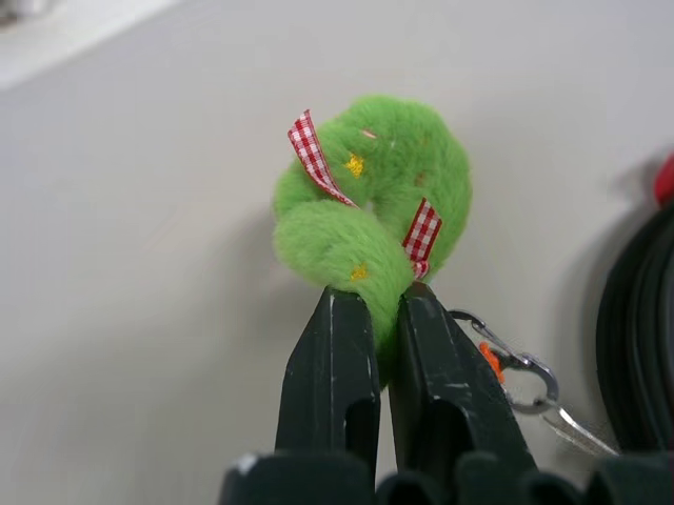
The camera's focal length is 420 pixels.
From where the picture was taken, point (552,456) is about 12.7 cm away.
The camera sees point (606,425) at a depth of 12.8 cm.
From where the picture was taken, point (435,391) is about 6.3 cm away.
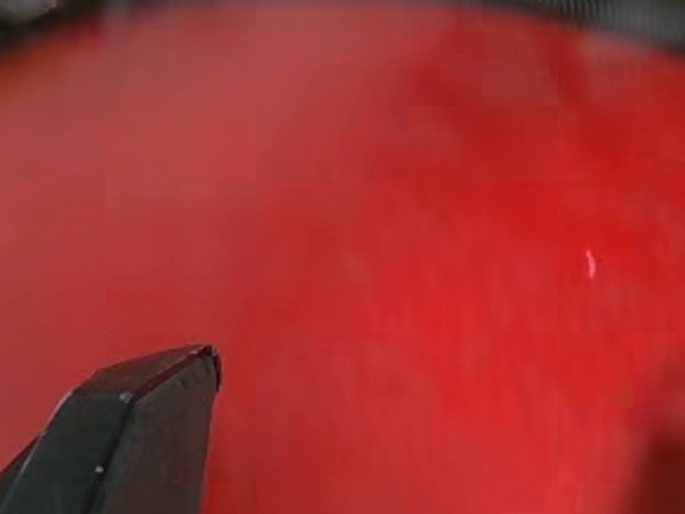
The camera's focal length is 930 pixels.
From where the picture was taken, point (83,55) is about 17.0 cm away.
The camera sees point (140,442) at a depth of 7.5 cm.
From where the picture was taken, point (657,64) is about 15.8 cm away.
